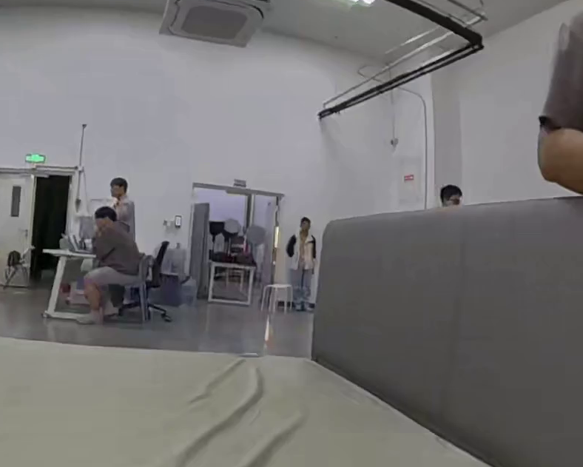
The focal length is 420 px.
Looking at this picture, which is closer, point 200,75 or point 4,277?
point 4,277

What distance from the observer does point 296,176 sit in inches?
316.34

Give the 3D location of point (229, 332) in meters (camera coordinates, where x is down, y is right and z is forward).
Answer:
(1.130, -0.684, 4.703)

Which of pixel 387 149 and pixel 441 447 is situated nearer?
pixel 441 447

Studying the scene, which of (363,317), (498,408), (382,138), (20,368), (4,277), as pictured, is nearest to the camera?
(498,408)

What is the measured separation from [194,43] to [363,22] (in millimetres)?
3154

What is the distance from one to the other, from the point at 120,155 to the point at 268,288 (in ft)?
11.358

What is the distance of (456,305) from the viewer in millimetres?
897

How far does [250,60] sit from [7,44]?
14.803ft

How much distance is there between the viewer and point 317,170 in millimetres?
8204

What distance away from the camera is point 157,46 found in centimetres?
704.6

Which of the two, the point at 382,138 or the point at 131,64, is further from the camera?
the point at 382,138

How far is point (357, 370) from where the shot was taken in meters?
1.227

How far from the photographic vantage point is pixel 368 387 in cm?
116.6

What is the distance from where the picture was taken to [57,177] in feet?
20.672

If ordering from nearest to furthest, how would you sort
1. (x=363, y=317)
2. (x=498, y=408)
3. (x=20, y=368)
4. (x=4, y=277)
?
(x=498, y=408)
(x=20, y=368)
(x=363, y=317)
(x=4, y=277)

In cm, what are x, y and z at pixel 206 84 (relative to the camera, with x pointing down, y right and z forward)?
(-274.5, -139.8, 739.2)

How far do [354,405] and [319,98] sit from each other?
7.890 m

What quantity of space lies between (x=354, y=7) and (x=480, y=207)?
23.720 ft

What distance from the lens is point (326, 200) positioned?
27.118 feet

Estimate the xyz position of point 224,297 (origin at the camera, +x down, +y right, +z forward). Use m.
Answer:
(1.155, -1.189, 7.473)

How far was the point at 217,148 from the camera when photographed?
743.1cm

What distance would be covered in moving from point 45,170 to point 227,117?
3.377m
